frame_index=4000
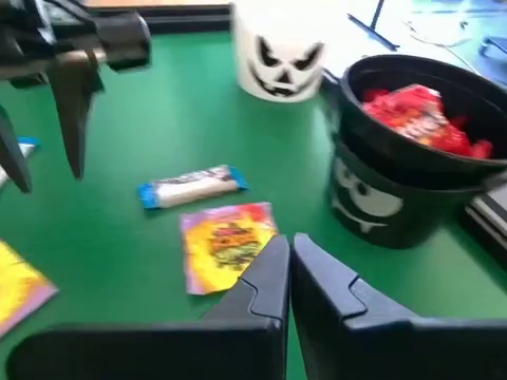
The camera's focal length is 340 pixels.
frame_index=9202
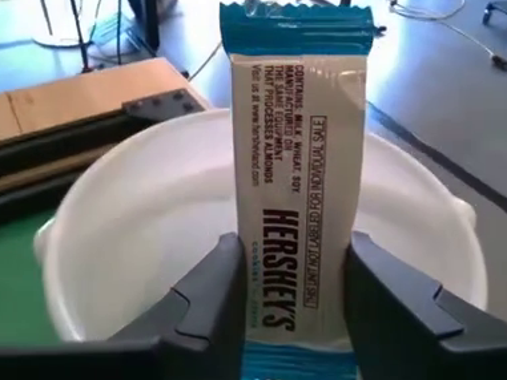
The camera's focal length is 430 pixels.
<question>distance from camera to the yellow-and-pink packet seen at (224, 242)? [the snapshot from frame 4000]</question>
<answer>0.266 meters.</answer>
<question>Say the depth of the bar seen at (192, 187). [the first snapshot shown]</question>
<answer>0.306 meters.</answer>
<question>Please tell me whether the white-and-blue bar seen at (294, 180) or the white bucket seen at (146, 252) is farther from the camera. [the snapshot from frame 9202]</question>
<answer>The white bucket.</answer>
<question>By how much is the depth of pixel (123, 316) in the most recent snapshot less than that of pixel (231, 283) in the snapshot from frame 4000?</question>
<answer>0.088 meters.</answer>
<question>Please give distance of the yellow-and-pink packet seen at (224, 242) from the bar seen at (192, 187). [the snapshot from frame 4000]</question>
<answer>0.067 meters.</answer>
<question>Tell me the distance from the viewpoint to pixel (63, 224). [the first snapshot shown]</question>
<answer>0.273 meters.</answer>
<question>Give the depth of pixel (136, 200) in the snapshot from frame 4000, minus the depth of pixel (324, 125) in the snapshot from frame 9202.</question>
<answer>0.206 meters.</answer>
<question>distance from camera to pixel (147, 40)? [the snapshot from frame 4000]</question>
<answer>0.234 meters.</answer>
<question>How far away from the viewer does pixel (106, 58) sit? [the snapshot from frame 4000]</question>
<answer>0.240 meters.</answer>
